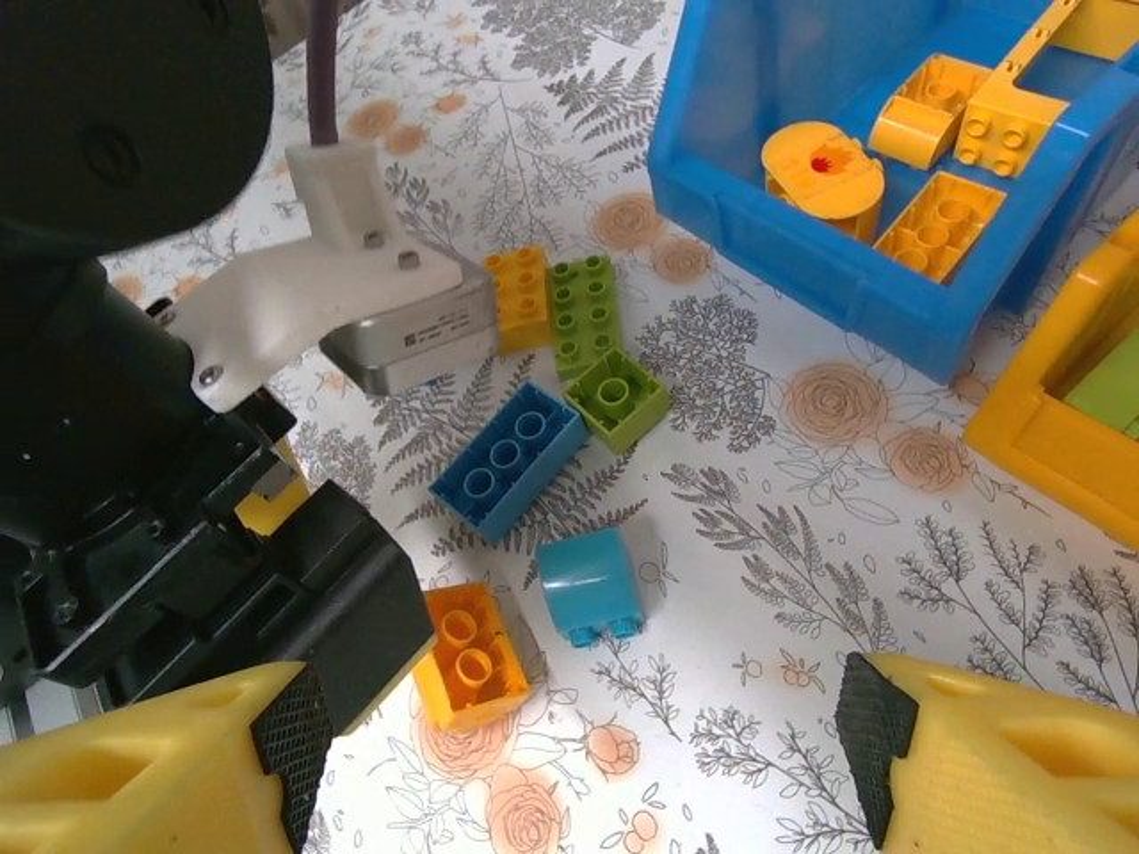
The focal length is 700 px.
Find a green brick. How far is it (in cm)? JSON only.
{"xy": [618, 399], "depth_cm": 30.2}
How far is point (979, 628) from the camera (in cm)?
23.6
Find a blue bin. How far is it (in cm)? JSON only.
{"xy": [760, 66], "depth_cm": 30.0}
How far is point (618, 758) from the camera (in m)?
0.24
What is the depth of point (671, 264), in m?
0.34
